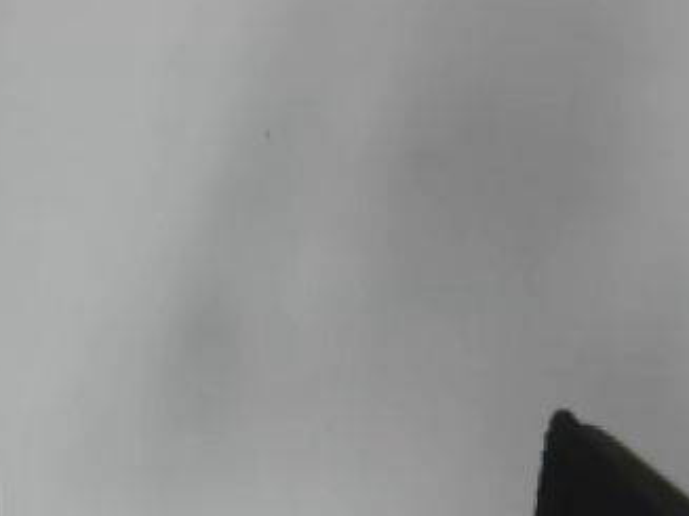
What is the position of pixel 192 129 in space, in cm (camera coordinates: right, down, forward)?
(-3.6, -3.1, 24.4)

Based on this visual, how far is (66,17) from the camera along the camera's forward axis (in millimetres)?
250

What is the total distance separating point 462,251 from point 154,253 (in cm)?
7.1

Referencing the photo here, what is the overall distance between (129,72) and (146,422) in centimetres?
8.4

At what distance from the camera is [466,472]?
8.99 inches

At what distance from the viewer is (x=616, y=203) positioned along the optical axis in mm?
241

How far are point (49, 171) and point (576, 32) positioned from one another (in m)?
0.128

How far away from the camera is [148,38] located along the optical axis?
24.9 cm

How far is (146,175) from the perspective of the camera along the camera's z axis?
0.791 feet

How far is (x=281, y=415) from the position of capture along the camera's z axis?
0.230m

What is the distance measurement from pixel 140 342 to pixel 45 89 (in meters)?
0.066

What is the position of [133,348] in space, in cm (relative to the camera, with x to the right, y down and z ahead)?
(-4.8, 2.1, 23.3)

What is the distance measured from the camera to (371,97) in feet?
0.806

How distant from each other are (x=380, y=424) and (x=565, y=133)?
0.080 m

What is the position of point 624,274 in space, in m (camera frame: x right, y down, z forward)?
(0.063, 0.004, 0.237)

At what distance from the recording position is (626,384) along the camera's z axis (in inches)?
9.15

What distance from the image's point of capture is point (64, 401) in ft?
0.756

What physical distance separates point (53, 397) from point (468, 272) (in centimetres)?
9.8
